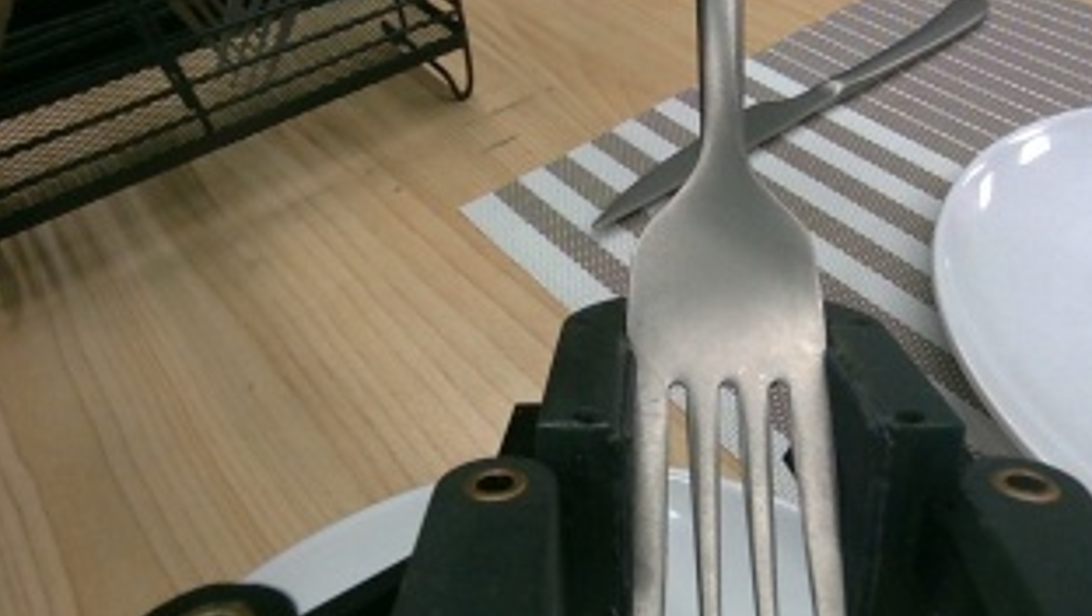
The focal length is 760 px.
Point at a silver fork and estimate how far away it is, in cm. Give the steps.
Location: (722, 285)
Edge pixels: (631, 317), (820, 313)
Apparent size = sqrt((820 - 631)^2 + (317 - 313)^2) = 189 px
Actual size: about 2.4 cm
Depth = focal length * actual size / apparent size = 760 * 2.4 / 189 = 9.7 cm
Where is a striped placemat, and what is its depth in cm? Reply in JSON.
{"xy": [862, 166], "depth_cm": 28.2}
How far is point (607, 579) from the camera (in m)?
0.08
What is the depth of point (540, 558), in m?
0.06
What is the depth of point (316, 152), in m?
0.30
